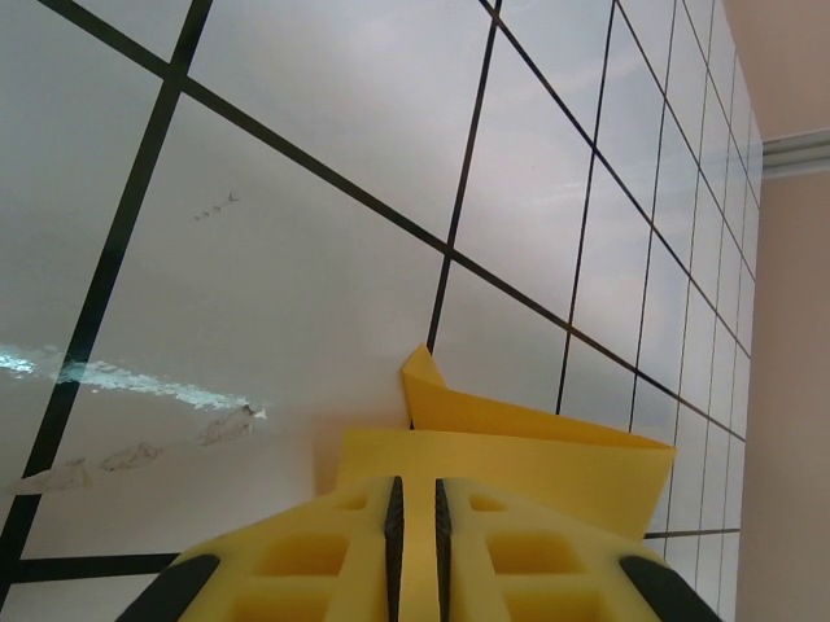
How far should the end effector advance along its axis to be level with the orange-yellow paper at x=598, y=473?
Still 35 millimeters.
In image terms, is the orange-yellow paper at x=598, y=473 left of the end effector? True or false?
False
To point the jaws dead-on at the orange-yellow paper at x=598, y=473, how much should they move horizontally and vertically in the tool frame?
You'd move 48 millimeters right and 27 millimeters down.
